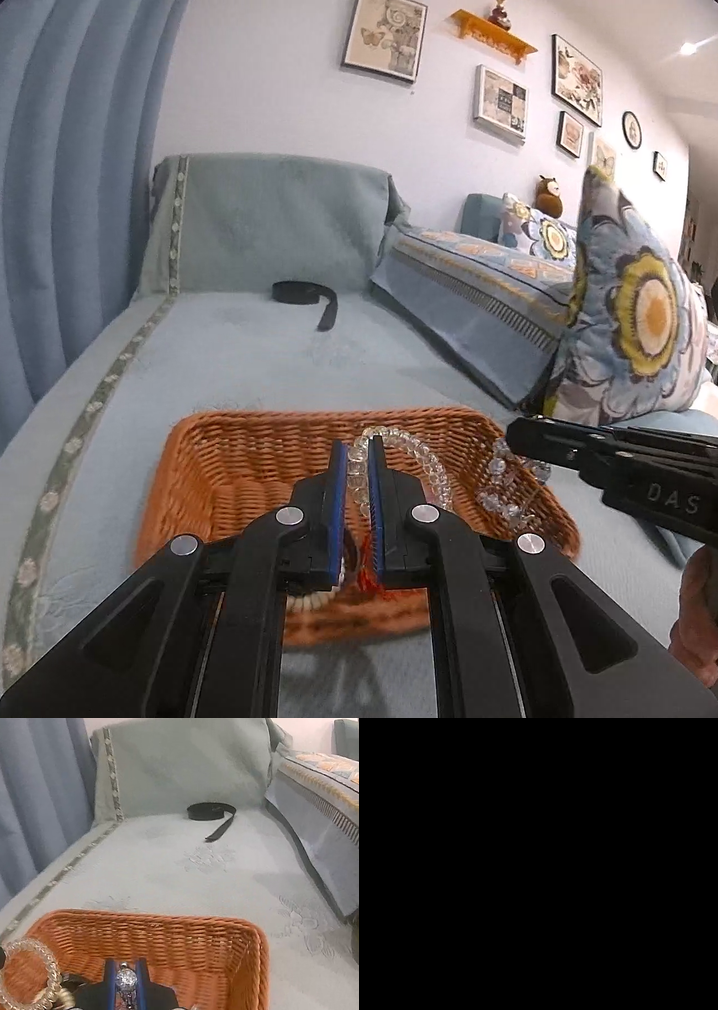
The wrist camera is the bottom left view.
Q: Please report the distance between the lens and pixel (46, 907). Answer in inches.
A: 17.8 in
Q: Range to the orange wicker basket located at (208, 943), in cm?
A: 26.5 cm
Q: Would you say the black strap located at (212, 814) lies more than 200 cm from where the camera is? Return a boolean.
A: false
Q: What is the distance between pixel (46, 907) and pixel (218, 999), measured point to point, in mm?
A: 390 mm
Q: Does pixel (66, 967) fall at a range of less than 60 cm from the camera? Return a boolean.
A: true
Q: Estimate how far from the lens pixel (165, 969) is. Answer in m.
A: 0.272 m
